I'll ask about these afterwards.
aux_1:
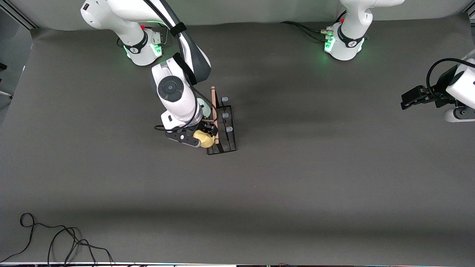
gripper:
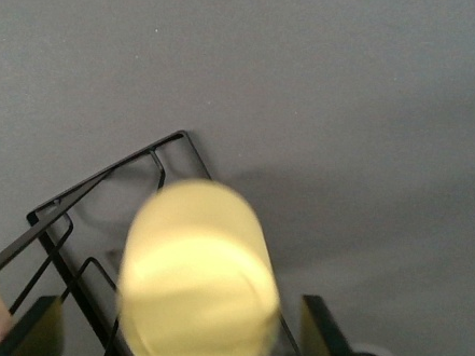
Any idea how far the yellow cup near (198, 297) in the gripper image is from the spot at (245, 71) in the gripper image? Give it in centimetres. 17.8
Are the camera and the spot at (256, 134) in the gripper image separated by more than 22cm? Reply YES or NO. YES.
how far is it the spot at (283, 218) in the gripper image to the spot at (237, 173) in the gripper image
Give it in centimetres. 4.8
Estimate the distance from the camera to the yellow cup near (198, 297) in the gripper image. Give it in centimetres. 15.4
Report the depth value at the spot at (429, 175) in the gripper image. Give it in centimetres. 31.0
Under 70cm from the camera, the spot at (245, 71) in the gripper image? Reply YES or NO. YES.
